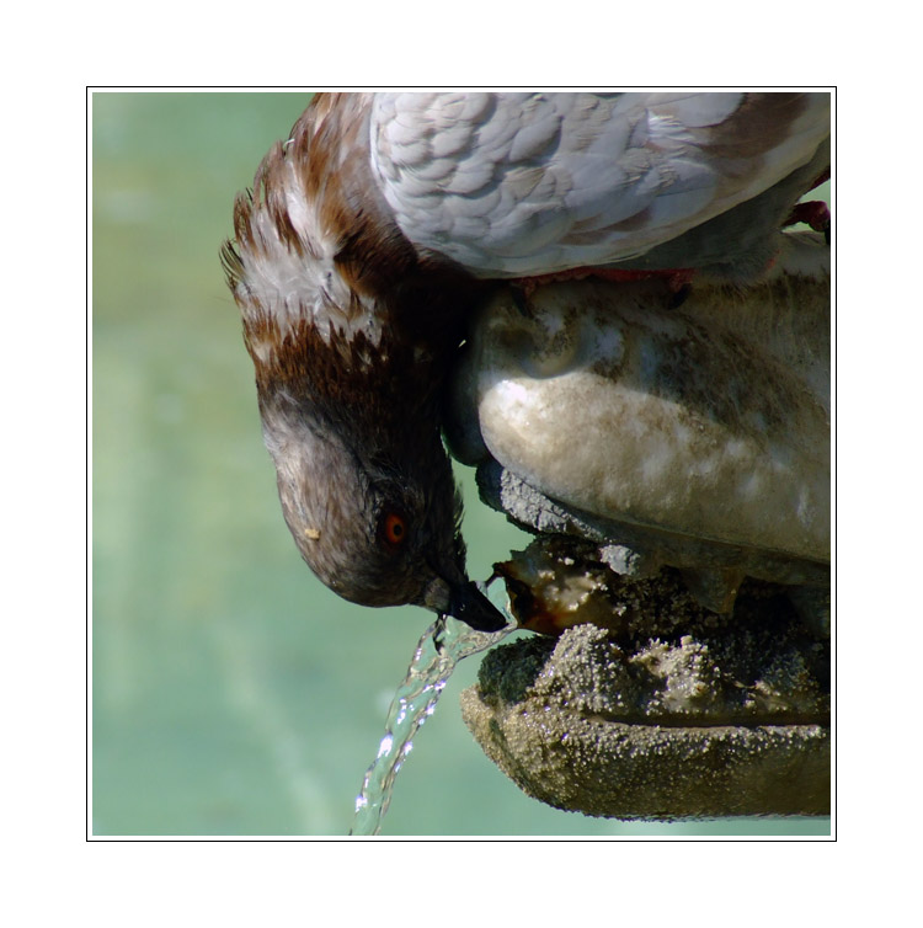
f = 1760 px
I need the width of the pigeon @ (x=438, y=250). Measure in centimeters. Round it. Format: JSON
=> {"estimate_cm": 12}
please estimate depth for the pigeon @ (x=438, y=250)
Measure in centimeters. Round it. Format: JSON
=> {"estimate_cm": 38}
